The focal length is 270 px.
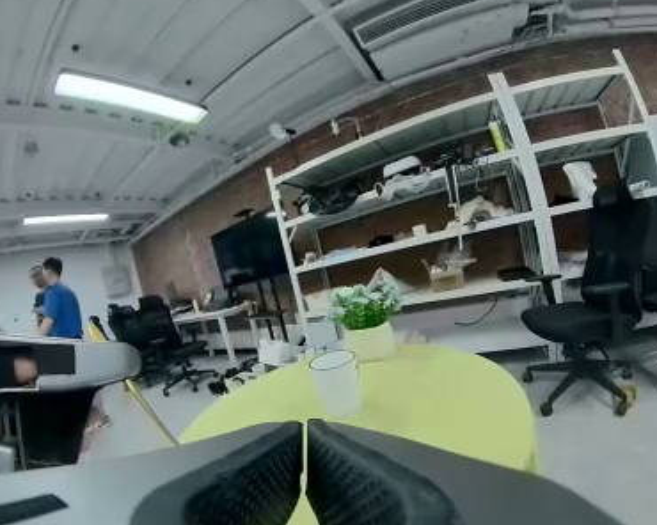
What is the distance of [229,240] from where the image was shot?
3300 mm

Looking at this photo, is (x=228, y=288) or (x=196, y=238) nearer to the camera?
(x=228, y=288)

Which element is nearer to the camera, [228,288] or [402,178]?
[402,178]

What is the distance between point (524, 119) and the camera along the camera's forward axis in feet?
7.073

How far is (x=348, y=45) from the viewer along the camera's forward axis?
2155 millimetres

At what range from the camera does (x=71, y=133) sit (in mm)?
2081

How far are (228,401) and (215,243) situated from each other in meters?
3.201

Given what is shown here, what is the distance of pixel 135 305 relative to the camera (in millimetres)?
5439

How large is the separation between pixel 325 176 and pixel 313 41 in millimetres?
1347

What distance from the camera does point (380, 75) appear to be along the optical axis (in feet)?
8.882

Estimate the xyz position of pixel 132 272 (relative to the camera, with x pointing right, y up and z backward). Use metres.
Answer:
(-4.700, -0.157, -5.516)

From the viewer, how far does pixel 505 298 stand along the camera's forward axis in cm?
232.5

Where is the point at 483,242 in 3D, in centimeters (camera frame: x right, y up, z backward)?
(144.9, 20.7, -237.0)

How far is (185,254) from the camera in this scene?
4513mm

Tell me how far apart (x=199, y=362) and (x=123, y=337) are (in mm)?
1274

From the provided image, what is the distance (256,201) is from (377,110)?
6.372ft

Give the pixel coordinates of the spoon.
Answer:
(151, 410)

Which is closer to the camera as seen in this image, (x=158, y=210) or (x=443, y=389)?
(x=443, y=389)
